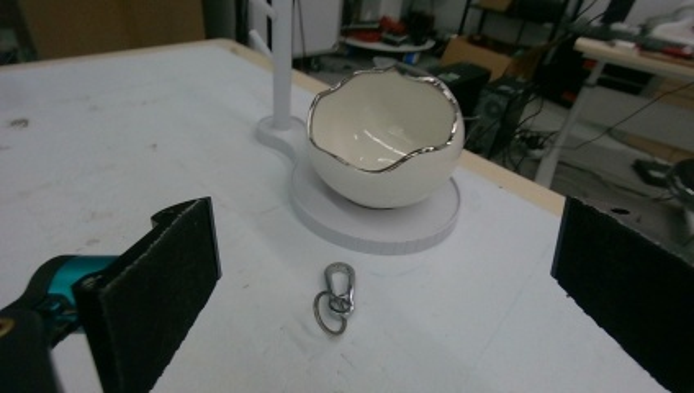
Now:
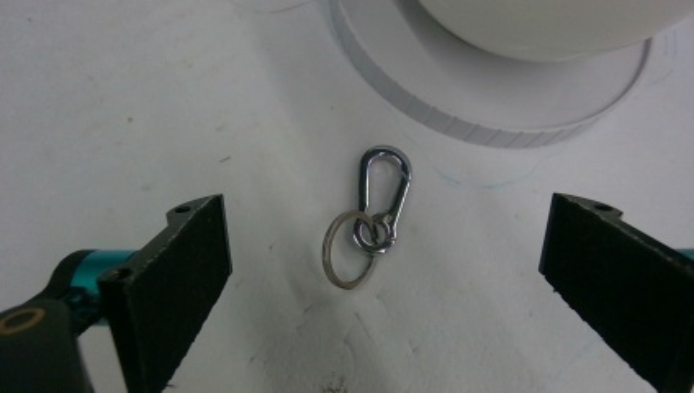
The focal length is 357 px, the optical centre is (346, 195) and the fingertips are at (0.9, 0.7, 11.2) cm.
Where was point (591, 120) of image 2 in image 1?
[442, 229]
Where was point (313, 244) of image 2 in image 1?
[307, 319]
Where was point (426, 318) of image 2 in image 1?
[385, 349]
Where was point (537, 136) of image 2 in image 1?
[417, 242]
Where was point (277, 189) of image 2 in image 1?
[279, 295]
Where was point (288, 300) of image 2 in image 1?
[297, 354]
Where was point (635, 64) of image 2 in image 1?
[455, 198]
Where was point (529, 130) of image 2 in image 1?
[410, 239]
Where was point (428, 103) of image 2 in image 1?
[354, 236]
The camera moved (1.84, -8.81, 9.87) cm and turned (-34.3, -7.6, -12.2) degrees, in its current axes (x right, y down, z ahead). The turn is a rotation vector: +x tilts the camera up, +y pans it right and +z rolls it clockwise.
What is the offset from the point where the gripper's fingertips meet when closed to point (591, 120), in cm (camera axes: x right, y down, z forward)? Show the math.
Same point in image 1: (442, 229)
Lens distortion: small
Corrected for the turn = (442, 229) rotated by (34.3, 7.6, 12.2) degrees = (526, 27)
Shift in y = 27 - 120 = -93 px
Pixels from centre = 27 - 195 = -168 px
Depth = (focal length × move down - pixels from centre × move ahead) / shift = (357 × (-8.81) - (-168) × 9.87) / (-93) = (-3145.17 - (-1658.16)) / (-93) = -1487.01 / (-93) = 16.0 cm
Right of the camera = (x - centre x) × depth / focal length = (591 - 346) × 16.0 / 357 = 11.0 cm
Down from the camera = (y - centre y) × depth / focal length = (120 - 195) × 16.0 / 357 = -3.4 cm
From the fingertips = (right, down, depth) - fingertips = (11.0, -3.4, 16.0) - (0.9, 0.7, 11.2) = (10.1, -4.1, 4.8) cm
Would closing now pinch that exact spot? no
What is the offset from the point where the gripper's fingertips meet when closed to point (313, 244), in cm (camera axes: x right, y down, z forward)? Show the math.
Same point in image 1: (307, 319)
Lens distortion: small
Corrected for the turn = (307, 319) rotated by (34.3, 7.6, 12.2) degrees = (354, 94)
Shift in y = 94 - 244 = -150 px
Pixels from centre = 94 - 195 = -101 px
Depth = (focal length × move down - pixels from centre × move ahead) / shift = (357 × (-8.81) - (-101) × 9.87) / (-150) = (-3145.17 - (-996.87)) / (-150) = -2148.3 / (-150) = 14.3 cm
Right of the camera = (x - centre x) × depth / focal length = (313 - 346) × 14.3 / 357 = -1.3 cm
Down from the camera = (y - centre y) × depth / focal length = (244 - 195) × 14.3 / 357 = 2.0 cm
From the fingertips = (right, down, depth) - fingertips = (-1.3, 2.0, 14.3) - (0.9, 0.7, 11.2) = (-2.2, 1.3, 3.1) cm
Would closing now pinch that exact spot? no
